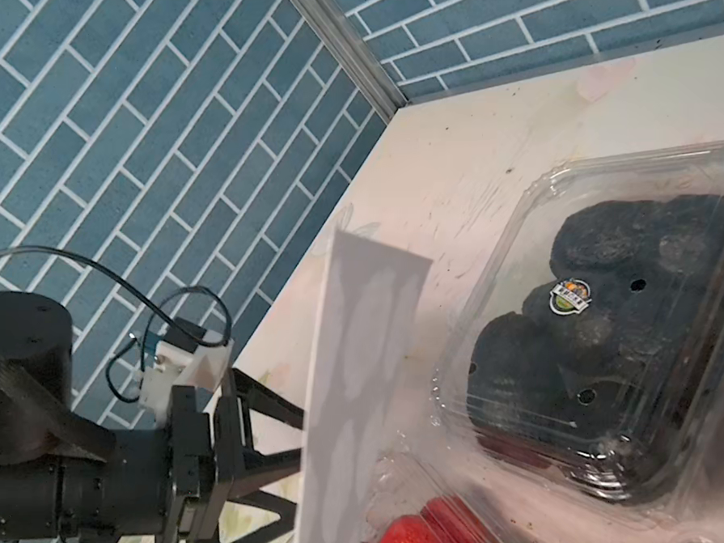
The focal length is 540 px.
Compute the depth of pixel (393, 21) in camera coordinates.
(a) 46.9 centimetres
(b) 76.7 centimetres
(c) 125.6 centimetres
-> b
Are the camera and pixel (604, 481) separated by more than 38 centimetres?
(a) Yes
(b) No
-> b
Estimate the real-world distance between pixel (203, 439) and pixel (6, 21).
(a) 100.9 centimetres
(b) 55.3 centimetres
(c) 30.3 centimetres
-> b
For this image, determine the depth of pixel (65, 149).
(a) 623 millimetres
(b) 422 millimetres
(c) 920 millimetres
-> a
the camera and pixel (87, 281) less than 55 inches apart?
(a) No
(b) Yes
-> b
